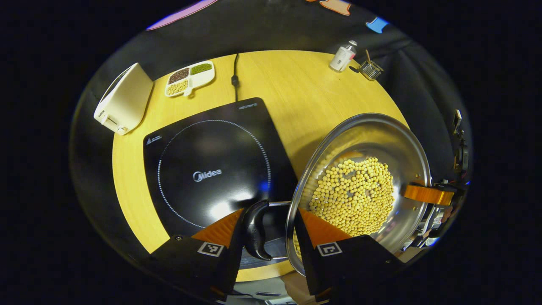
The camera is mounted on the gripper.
Which is further into the scene, the spot at (237, 139) or the spot at (213, 228)?
(a) the spot at (213, 228)
(b) the spot at (237, 139)
-> b
At what distance from the camera does the spot at (199, 77) appear?
(a) 0.279 metres
(b) 0.555 metres
(c) 1.103 metres
(d) 0.140 metres
-> a
Work out how far the spot at (319, 96) is from the camera's viewpoint.
(a) 0.140 metres
(b) 0.209 metres
(c) 0.313 metres
-> c
Which is farther away in this picture, the spot at (211, 121) or the spot at (356, 186)?
(a) the spot at (211, 121)
(b) the spot at (356, 186)
-> a
For this image, determine the depth of the spot at (272, 82).
(a) 0.308 metres
(b) 0.577 metres
-> a
